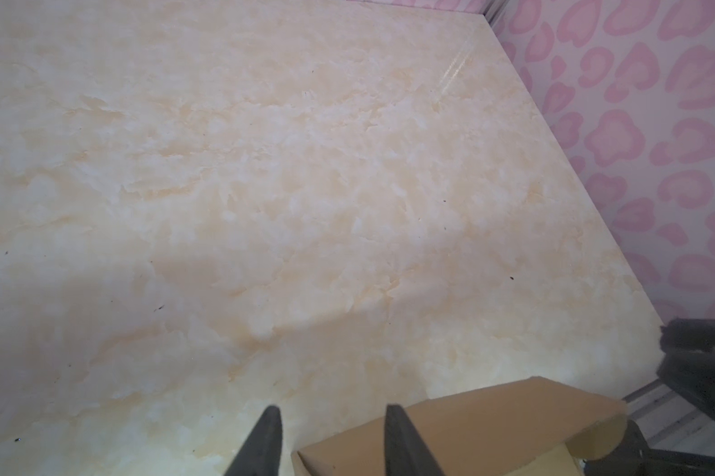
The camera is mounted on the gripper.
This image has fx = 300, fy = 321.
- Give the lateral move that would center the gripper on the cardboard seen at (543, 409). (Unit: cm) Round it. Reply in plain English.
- Lining my fingers up with the cardboard seen at (543, 409) takes a sideways move of 12cm to the right.
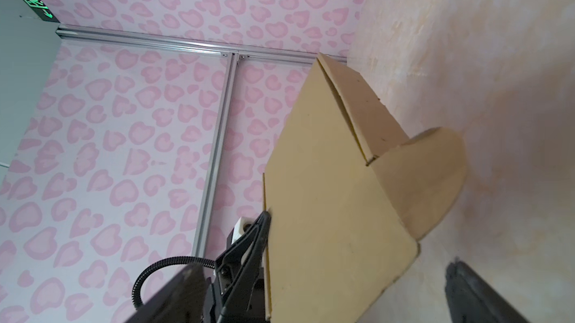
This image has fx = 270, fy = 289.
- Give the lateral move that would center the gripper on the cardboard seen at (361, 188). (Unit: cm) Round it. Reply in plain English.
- Lining my fingers up with the cardboard seen at (361, 188) takes a sideways move of 2cm to the right.
